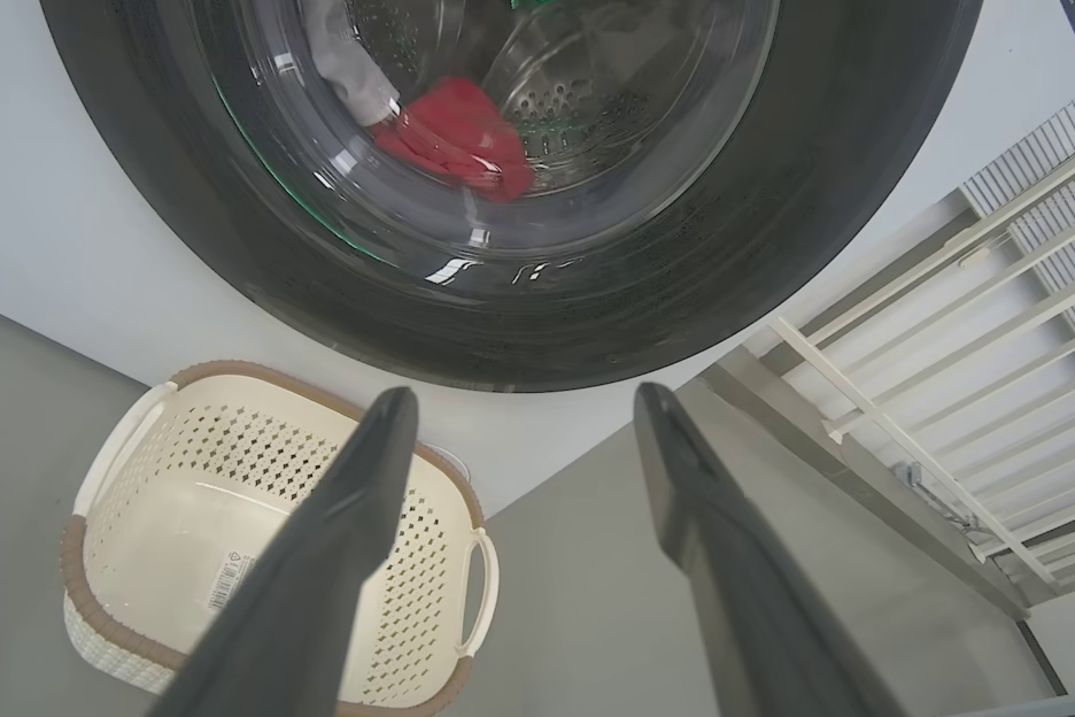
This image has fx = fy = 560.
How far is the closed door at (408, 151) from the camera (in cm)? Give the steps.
Actual size: about 47.5 cm
Edges: (111, 151), (917, 151)
Apparent size = 917 - 111 = 806 px
Distance = focal length * actual size / apparent size = 560 * 47.5 / 806 = 33.0 cm
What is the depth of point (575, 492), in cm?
84.9
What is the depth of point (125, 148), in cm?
33.2
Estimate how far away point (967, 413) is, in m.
1.637
